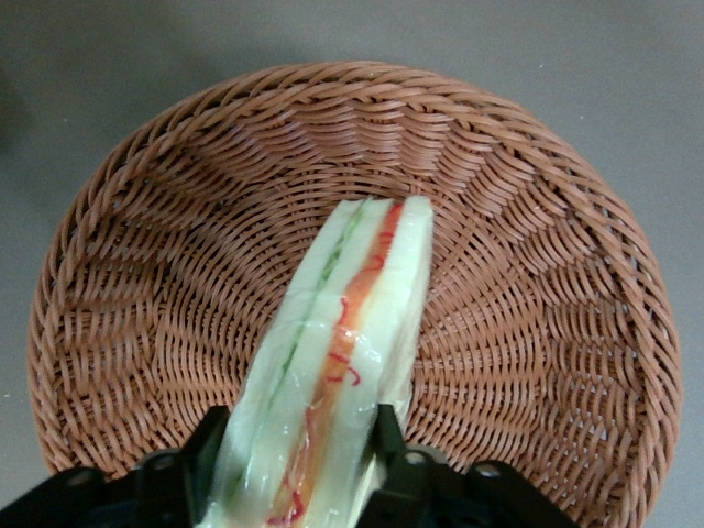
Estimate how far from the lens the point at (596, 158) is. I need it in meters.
0.221
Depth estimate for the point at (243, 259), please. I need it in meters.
0.228
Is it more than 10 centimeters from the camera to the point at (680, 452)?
yep
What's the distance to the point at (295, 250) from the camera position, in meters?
0.226
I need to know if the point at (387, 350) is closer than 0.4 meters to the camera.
yep
